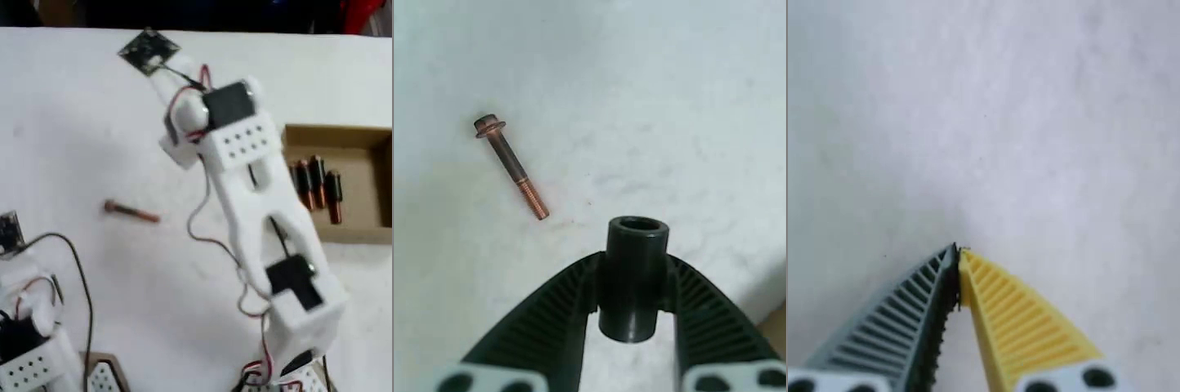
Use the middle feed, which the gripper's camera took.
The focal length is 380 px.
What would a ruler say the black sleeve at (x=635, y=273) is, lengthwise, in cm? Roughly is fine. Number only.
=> 4
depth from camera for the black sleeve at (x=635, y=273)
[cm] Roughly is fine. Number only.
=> 12
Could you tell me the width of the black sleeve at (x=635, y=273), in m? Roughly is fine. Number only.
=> 0.02
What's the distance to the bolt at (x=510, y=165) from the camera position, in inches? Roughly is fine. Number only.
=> 9
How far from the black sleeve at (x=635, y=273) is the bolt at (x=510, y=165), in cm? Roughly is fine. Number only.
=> 15
